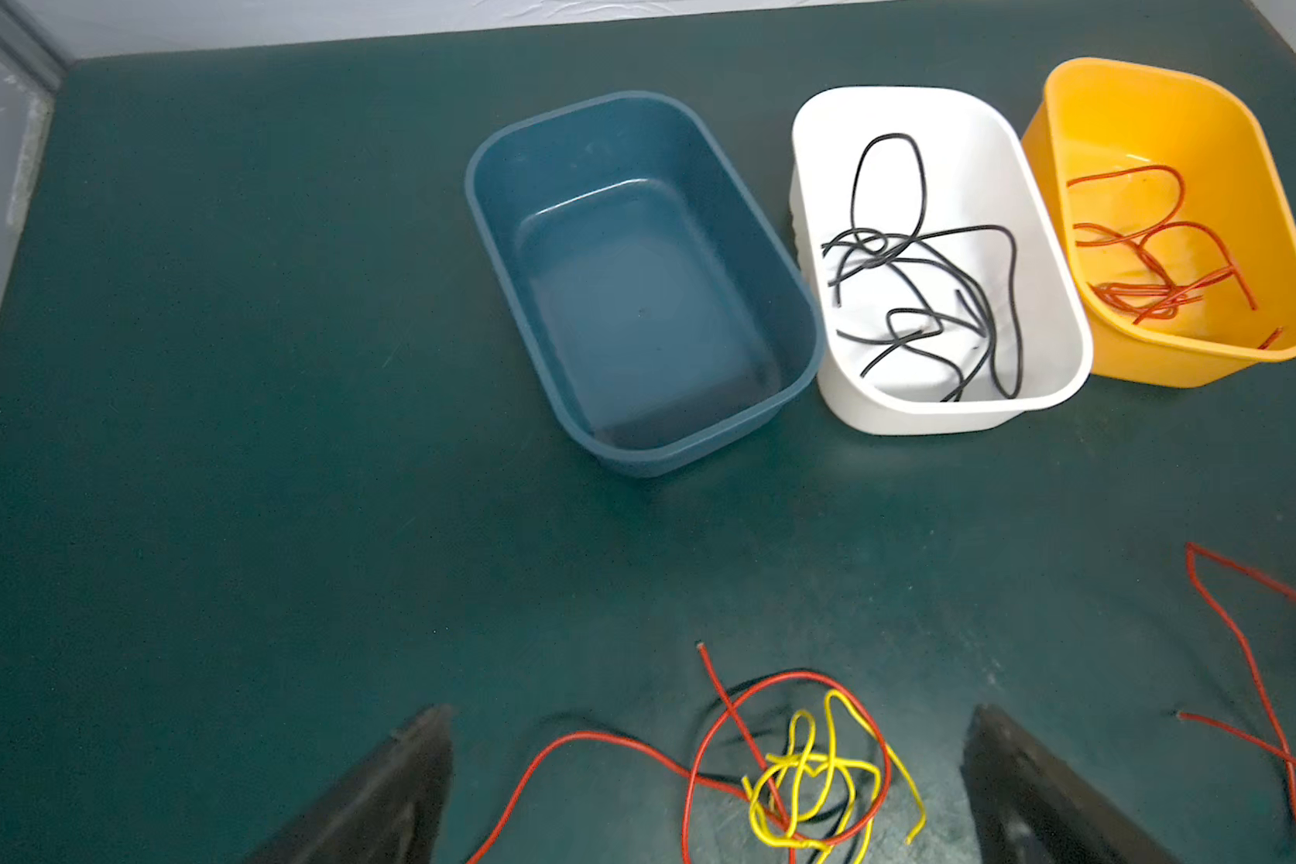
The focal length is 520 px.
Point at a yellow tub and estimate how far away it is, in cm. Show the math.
Position in the image: (1123, 114)
Edge pixels: (1121, 62), (1219, 378)
Size in the image = sqrt((1219 - 1121)^2 + (378 - 62)^2) = 331 px
Actual size ≈ 25.0 cm
Distance = focal length * actual size / size in the image = 520 * 25.0 / 331 = 39.3 cm
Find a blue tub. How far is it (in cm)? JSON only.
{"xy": [663, 308], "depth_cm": 37.8}
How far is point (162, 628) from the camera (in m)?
0.292
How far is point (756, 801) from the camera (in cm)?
25.8
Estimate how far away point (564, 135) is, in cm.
36.5
